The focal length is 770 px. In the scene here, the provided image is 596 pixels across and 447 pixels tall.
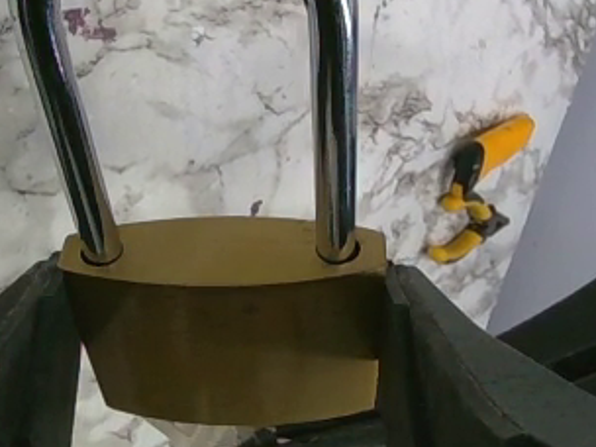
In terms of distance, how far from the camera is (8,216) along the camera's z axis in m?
0.261

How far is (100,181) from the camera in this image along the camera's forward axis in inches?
4.82

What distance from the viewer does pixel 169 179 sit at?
0.321 meters

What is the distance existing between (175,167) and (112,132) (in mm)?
41

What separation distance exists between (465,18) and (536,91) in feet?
0.605

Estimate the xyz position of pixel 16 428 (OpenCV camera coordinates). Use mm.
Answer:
(-37, 27, 100)

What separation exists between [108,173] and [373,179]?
0.701 feet

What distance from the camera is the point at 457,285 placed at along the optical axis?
671 millimetres

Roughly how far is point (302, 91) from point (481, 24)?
19.3cm

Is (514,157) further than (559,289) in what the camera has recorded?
No

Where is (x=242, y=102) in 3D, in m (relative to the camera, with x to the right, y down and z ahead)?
(-0.025, -0.054, 0.339)

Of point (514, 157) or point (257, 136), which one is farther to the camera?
point (514, 157)

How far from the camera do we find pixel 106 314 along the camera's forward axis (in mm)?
130

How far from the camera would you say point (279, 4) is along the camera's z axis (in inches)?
13.15

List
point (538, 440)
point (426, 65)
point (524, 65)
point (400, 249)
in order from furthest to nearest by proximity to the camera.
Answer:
point (524, 65) → point (400, 249) → point (426, 65) → point (538, 440)

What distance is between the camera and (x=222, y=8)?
0.306m

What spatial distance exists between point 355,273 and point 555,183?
68.9cm

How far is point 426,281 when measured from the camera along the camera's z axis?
13.2 cm

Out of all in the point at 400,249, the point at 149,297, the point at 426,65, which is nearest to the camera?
the point at 149,297

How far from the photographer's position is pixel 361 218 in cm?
47.6

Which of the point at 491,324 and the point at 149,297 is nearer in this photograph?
the point at 149,297

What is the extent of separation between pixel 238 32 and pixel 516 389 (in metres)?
0.257

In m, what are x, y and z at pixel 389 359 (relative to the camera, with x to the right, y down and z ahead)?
(0.015, 0.022, 0.127)
